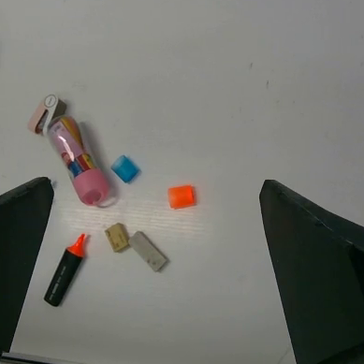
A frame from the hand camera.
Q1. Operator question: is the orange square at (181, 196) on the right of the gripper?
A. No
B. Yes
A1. B

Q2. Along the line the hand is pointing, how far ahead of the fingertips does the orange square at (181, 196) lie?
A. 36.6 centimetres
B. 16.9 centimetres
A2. B

